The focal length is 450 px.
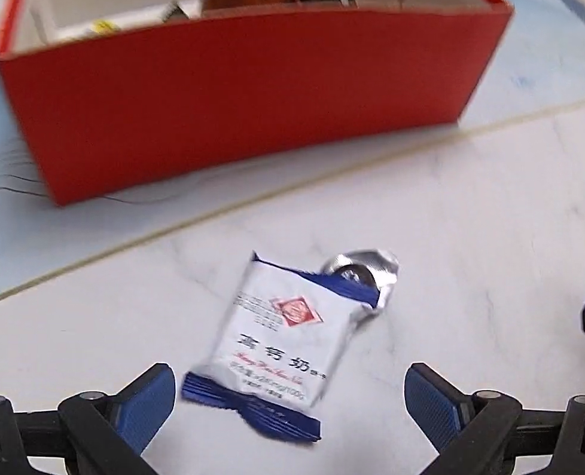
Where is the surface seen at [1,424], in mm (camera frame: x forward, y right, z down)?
(74, -62, 39)

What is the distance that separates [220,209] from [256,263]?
4.9 cm

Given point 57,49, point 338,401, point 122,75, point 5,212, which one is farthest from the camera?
point 5,212

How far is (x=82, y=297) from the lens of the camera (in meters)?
0.211

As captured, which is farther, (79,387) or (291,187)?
(291,187)

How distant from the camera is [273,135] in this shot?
256 mm

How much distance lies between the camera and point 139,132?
0.214m

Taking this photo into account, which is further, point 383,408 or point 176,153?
point 176,153

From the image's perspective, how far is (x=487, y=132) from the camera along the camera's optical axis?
31.8 cm

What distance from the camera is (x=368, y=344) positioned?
0.217 metres

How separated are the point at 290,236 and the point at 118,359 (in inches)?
4.39

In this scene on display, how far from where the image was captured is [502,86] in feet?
1.174

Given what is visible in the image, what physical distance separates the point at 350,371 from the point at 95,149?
16.9 cm

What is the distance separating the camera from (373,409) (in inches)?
7.86

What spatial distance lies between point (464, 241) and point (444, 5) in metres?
0.171

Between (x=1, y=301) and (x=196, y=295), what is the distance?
109 mm

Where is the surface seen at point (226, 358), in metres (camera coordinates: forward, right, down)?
(0.185, -0.028, 0.052)

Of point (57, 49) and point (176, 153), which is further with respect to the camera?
point (176, 153)

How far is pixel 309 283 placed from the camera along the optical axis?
0.675 ft

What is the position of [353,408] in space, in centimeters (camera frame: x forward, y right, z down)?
(19.9, 2.9, 8.0)

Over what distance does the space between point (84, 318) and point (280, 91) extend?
153 millimetres

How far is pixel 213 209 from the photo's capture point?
0.249 metres

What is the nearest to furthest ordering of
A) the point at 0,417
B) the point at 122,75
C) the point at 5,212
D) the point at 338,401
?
1. the point at 0,417
2. the point at 122,75
3. the point at 338,401
4. the point at 5,212
